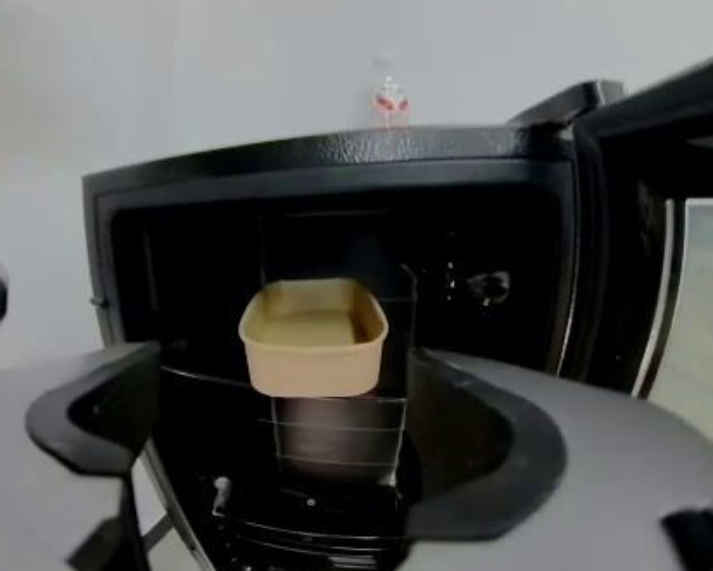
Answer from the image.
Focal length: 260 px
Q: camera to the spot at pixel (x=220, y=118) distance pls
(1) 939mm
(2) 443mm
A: 2
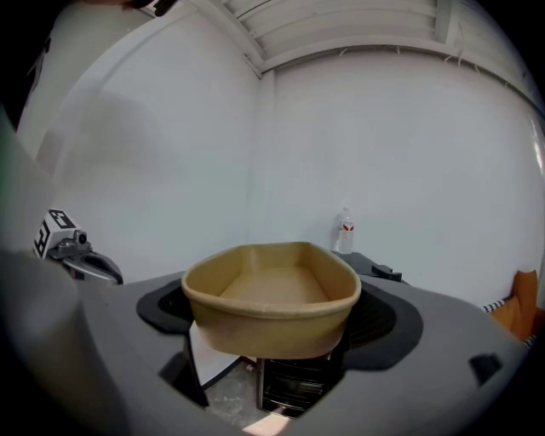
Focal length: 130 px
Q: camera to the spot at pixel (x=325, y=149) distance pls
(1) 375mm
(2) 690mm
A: 2
